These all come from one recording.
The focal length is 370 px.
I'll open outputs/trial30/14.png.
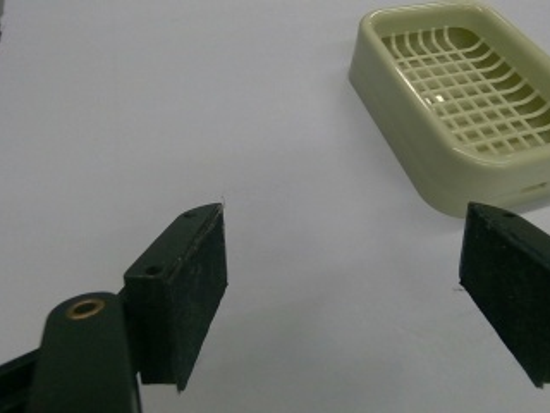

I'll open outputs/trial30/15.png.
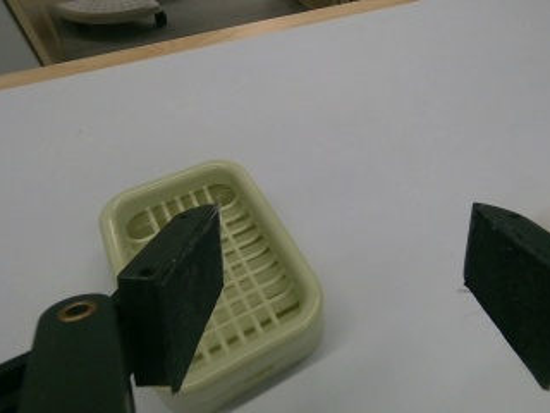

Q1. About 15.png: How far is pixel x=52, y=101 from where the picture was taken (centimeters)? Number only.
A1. 33.8

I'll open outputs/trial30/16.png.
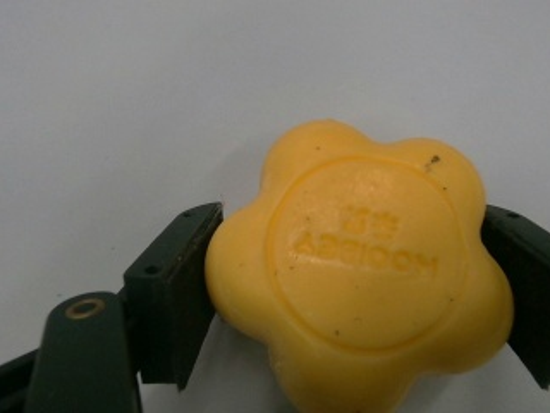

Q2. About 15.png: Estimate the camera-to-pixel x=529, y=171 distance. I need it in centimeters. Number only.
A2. 25.8

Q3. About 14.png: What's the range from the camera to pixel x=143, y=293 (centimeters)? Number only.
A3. 7.0

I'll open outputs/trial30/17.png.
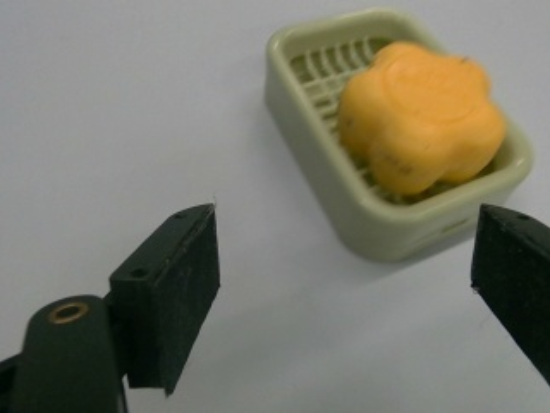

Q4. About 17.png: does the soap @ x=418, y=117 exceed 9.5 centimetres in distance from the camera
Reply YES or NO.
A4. YES

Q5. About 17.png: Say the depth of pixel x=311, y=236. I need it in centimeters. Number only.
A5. 16.5

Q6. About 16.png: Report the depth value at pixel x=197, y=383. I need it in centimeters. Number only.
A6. 10.0

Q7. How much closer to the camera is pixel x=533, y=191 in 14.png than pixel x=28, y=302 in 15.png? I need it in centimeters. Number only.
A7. 6.3

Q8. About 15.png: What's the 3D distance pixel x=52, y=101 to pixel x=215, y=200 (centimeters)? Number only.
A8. 20.4

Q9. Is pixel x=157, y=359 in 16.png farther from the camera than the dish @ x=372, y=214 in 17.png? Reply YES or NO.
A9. NO

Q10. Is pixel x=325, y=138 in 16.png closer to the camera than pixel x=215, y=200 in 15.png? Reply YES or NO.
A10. YES

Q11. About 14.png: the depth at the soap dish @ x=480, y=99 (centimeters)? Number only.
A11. 18.6

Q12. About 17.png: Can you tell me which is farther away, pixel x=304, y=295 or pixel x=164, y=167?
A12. pixel x=164, y=167

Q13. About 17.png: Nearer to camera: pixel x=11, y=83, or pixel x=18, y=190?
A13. pixel x=18, y=190

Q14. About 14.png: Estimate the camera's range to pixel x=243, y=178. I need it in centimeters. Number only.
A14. 17.8

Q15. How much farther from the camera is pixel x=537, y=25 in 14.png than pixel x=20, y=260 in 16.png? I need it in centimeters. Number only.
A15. 14.1

